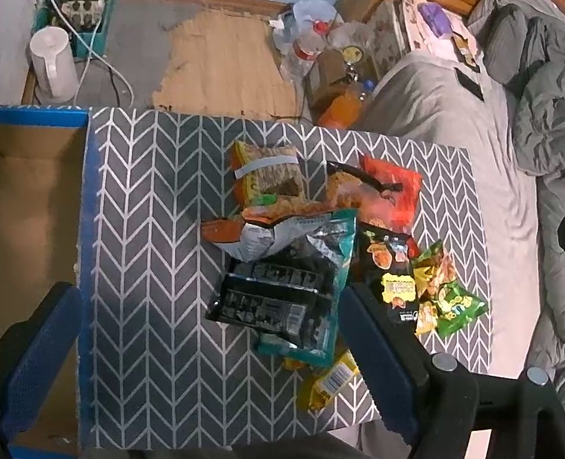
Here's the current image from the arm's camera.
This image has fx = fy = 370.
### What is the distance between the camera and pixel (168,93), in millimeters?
Somewhere near 1144 mm.

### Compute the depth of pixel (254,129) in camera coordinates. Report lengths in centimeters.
It's about 44.2 cm away.

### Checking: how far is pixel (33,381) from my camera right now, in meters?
Around 0.071 m.

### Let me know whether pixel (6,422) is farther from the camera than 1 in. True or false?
True

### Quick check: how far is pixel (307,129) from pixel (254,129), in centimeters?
~7.4 cm

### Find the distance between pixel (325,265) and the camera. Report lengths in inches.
Close to 14.2 in.

